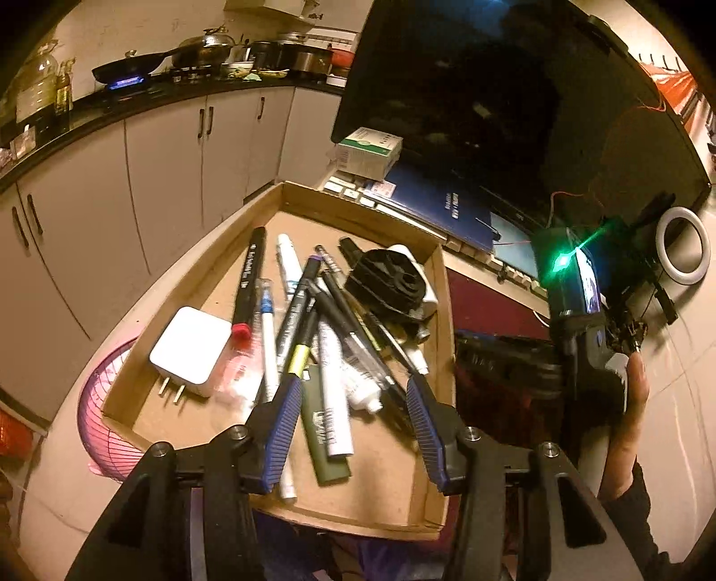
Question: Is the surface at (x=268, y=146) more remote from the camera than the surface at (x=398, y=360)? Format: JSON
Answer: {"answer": true}

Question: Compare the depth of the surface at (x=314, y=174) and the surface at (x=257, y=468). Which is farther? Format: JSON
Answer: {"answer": "surface at (x=314, y=174)"}

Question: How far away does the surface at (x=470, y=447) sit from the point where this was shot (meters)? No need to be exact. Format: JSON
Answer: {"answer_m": 0.07}

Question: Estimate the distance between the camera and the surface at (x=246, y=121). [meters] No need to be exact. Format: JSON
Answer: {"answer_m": 1.02}

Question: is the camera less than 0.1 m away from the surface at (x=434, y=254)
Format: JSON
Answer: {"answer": false}

